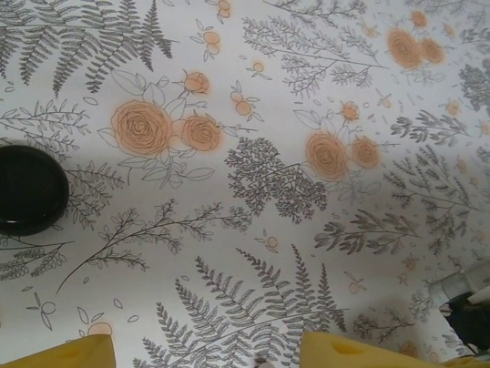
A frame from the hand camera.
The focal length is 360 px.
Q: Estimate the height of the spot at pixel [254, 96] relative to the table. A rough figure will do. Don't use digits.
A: Zero centimetres.
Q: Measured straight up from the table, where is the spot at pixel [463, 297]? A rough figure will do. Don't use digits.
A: Nine centimetres.
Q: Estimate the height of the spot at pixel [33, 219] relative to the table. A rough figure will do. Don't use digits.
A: Two centimetres.
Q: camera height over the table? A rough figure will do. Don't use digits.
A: Twenty-one centimetres.
